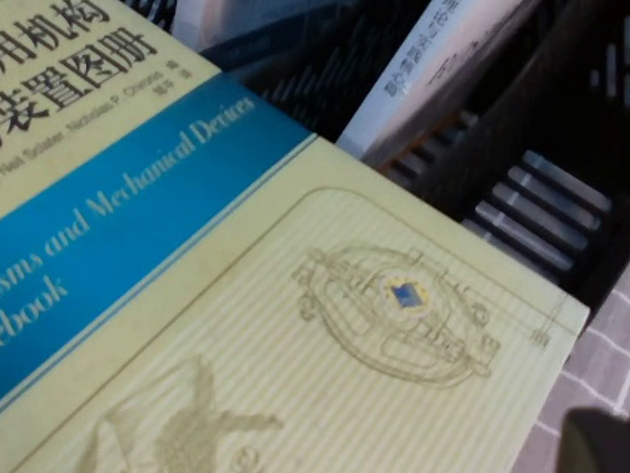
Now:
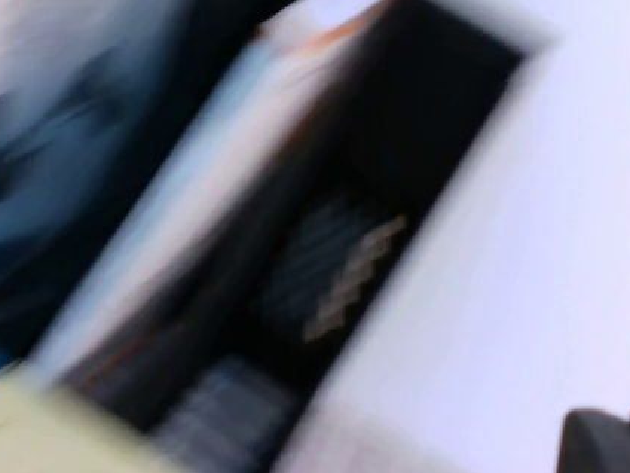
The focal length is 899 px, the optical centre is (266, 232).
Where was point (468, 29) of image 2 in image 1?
out of view
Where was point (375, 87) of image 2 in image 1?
out of view
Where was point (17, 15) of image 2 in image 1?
out of view
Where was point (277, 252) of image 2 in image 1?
[597, 35]
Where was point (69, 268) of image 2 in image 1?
[361, 47]
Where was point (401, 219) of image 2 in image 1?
out of view
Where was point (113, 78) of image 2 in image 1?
out of view
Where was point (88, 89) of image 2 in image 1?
out of view
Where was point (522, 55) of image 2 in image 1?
out of view
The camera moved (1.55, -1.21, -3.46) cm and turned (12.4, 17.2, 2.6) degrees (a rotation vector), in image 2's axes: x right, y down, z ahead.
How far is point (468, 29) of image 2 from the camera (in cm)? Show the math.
Match in image 1: out of view, so can't triangulate
Depth ≈ 53.3 cm
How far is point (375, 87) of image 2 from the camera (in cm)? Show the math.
Match in image 1: out of view, so can't triangulate
Depth ≈ 55.8 cm
